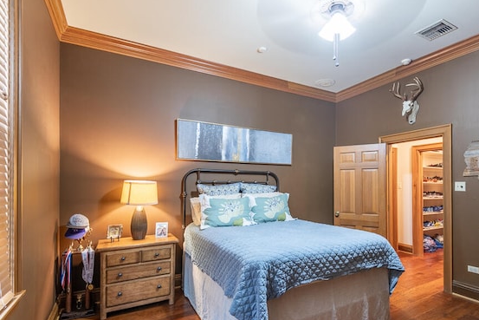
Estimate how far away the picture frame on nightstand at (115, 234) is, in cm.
290.6
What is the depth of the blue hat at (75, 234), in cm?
261.9
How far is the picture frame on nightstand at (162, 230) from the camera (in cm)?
302.0
